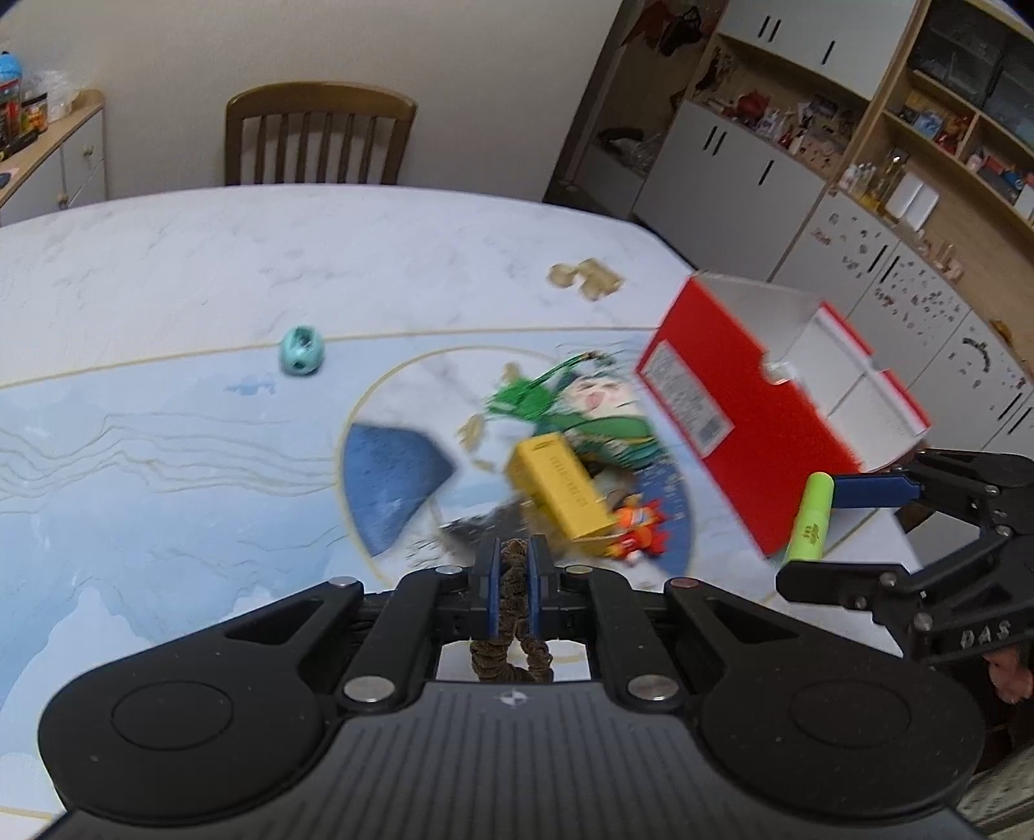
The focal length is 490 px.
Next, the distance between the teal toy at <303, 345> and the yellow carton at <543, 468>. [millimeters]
181
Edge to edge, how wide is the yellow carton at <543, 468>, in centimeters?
3.6
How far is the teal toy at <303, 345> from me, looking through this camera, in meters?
0.306
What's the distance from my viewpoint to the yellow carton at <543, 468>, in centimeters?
28.3
